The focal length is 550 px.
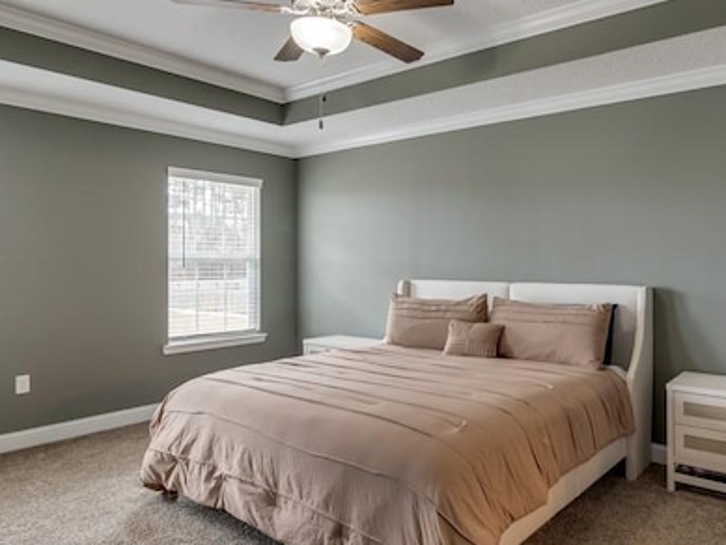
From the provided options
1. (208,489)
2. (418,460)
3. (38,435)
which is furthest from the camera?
(38,435)

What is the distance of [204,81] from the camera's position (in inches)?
171

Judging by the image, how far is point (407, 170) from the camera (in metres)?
4.88

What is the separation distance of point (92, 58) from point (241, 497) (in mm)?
2892

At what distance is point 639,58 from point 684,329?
5.45 feet

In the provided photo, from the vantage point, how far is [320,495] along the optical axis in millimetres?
2166

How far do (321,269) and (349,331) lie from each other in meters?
0.72

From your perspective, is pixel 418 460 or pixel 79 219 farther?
pixel 79 219

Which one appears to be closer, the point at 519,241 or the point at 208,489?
the point at 208,489

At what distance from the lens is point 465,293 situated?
426cm

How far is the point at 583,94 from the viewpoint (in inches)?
143

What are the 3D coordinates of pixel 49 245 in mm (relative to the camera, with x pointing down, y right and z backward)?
(-189, -2182, -4362)

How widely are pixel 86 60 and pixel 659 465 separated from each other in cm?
442

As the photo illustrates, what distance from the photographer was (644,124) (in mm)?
3391

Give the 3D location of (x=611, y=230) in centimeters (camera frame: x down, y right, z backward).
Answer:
(-29, 170, -357)

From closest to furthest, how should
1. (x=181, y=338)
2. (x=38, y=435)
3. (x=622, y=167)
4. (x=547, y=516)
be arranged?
(x=547, y=516) < (x=622, y=167) < (x=38, y=435) < (x=181, y=338)

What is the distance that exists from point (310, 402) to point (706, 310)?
243 cm

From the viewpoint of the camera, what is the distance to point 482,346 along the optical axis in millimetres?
3542

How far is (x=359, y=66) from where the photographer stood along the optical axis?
13.3ft

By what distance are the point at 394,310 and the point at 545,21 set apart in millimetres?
2252

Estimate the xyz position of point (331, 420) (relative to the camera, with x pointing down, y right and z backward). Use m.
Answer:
(0.60, -0.12, -2.29)

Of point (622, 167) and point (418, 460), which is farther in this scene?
point (622, 167)

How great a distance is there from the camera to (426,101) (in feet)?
13.0
